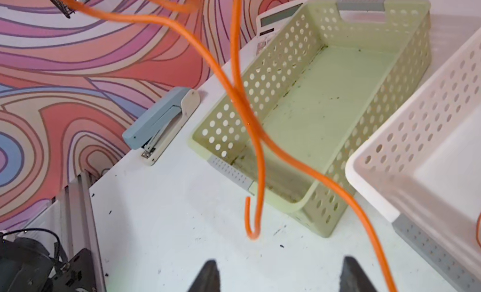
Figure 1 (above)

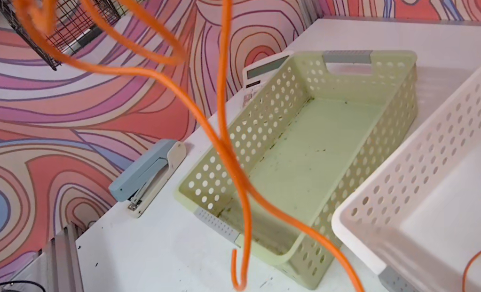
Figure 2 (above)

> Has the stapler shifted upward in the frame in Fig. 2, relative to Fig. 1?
No
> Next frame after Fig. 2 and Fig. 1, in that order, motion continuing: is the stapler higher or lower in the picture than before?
Higher
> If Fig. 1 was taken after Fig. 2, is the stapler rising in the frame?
Yes
